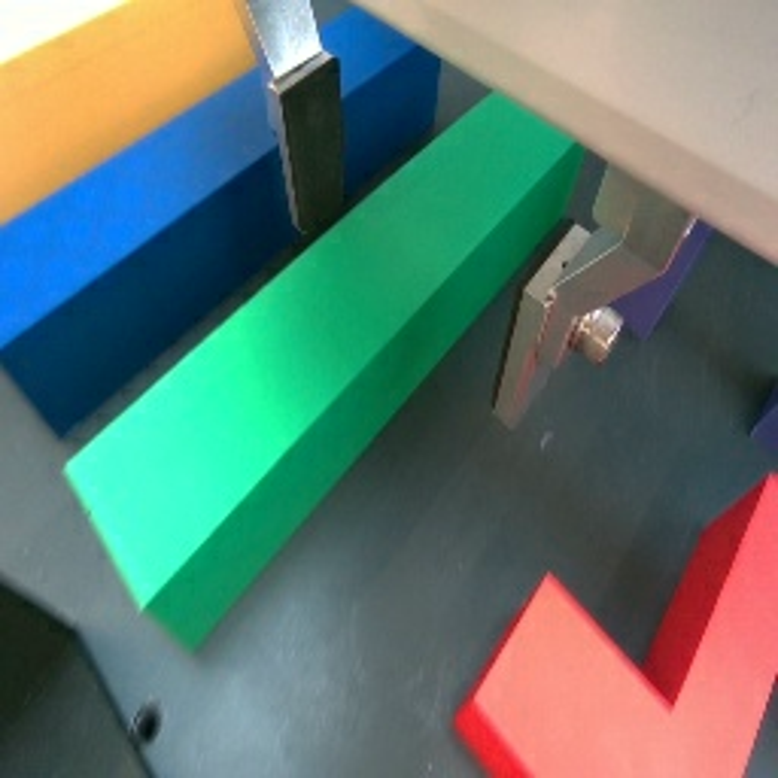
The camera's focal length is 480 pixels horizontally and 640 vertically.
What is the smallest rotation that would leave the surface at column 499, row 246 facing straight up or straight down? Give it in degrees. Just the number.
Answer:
90
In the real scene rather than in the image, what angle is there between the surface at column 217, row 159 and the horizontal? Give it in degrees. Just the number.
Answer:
1
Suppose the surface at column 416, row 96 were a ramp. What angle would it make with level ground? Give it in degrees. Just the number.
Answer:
89
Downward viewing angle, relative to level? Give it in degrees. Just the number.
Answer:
56
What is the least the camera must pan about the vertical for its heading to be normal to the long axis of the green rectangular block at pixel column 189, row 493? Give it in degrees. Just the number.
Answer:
46
